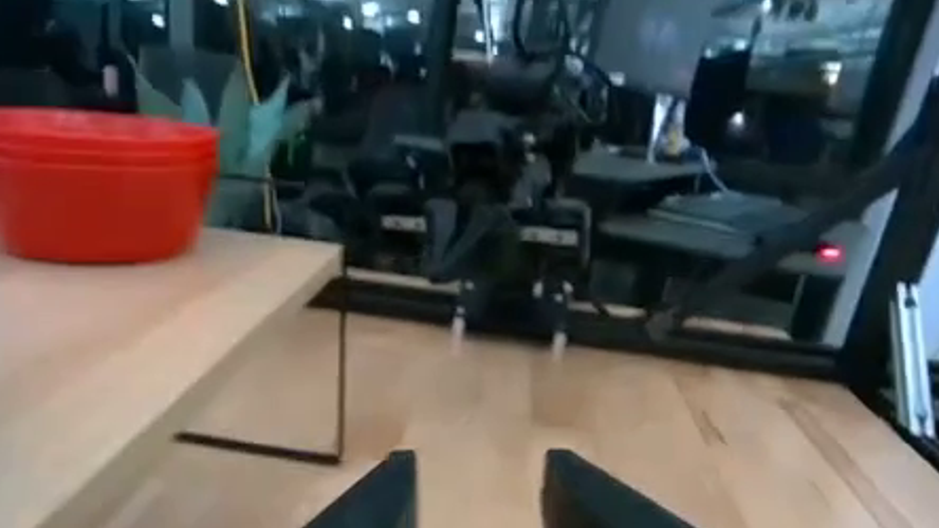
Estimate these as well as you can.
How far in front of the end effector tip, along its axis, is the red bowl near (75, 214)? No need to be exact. The fingertips would draw even with the red bowl near (75, 214) after a forward move of 21 centimeters.
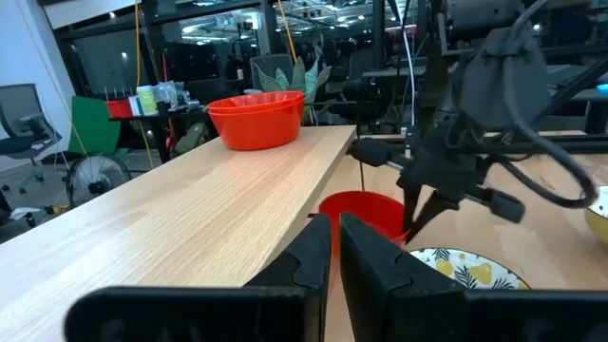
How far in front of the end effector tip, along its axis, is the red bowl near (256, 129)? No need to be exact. The fingertips would draw even with the red bowl near (256, 129) after a forward move of 25 centimeters.
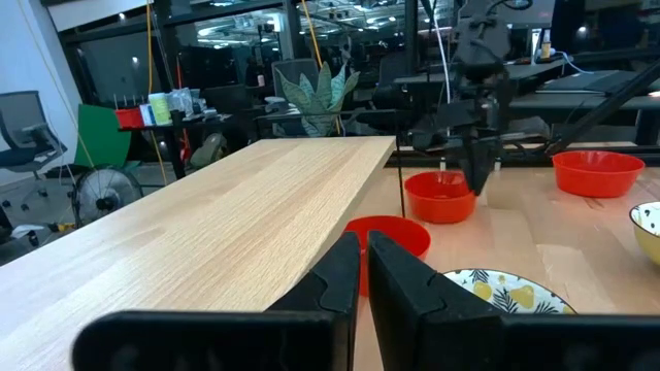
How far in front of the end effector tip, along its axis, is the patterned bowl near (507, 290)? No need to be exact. The fingertips would draw even with the patterned bowl near (507, 290) after a forward move of 15 centimeters.
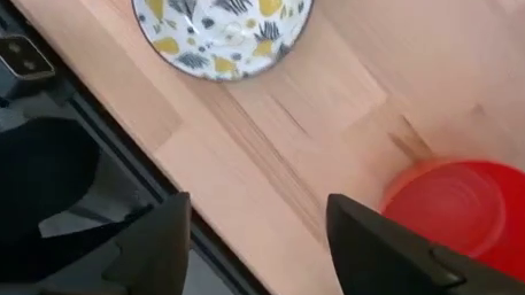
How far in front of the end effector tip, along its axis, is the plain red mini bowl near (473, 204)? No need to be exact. The fingertips would draw even with the plain red mini bowl near (473, 204) after a forward move of 17 centimeters.
